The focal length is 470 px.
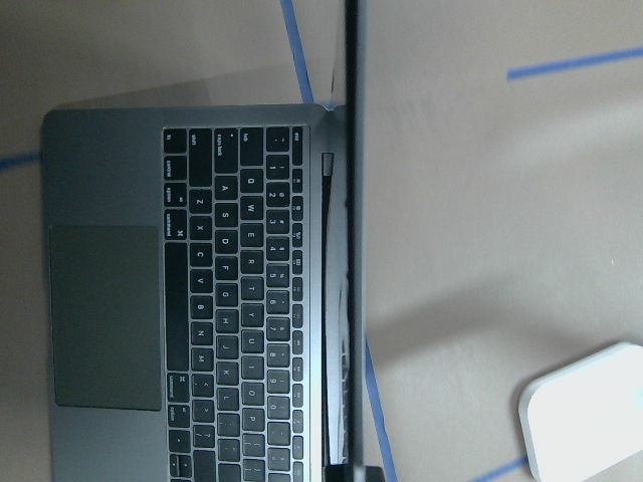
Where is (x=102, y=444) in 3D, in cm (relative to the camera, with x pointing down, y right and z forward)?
(15.4, -16.8, 35.7)

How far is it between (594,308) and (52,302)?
521 millimetres

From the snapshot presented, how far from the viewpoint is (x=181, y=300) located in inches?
13.79

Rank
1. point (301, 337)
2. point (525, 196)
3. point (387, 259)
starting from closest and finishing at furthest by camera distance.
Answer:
1. point (301, 337)
2. point (387, 259)
3. point (525, 196)

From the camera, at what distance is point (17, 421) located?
0.346 metres

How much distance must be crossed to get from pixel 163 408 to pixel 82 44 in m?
0.279

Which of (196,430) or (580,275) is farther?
(580,275)

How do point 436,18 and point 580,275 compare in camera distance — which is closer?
point 436,18

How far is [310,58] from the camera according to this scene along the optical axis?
39.8 cm

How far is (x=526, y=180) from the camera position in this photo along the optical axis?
0.470m

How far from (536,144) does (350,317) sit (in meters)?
0.424

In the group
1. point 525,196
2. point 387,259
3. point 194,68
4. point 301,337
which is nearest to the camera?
point 301,337

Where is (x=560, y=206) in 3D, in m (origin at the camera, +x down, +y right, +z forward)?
(-0.039, 0.247, 0.484)

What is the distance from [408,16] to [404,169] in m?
0.137

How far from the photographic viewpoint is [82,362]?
0.351 m

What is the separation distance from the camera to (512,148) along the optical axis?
1.519 feet

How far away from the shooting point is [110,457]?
35.8 cm

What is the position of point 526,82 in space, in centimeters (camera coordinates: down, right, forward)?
(-16.0, 20.3, 46.3)

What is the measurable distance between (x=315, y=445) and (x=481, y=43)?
0.387 metres

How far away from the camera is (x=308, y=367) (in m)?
0.338

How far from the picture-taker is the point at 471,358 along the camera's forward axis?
463 millimetres

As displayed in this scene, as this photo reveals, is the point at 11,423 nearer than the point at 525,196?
Yes

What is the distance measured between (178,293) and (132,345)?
2.12 inches
